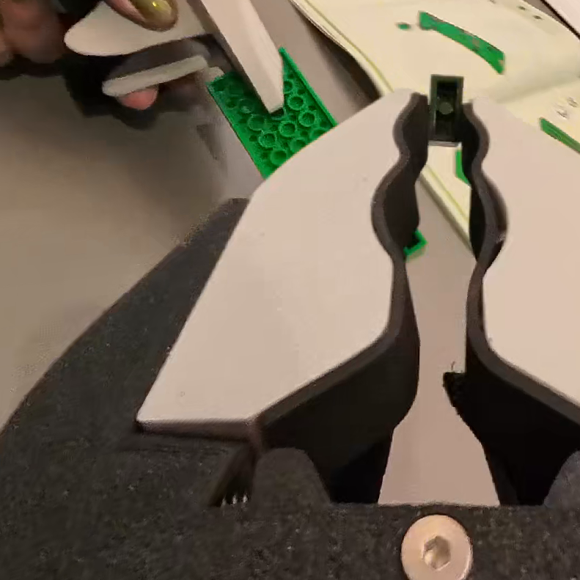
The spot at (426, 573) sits 2 in from the camera.
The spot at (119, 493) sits 3 in from the camera.
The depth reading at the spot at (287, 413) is 3 in.
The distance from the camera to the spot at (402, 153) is 4 in.
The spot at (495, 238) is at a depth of 3 in.
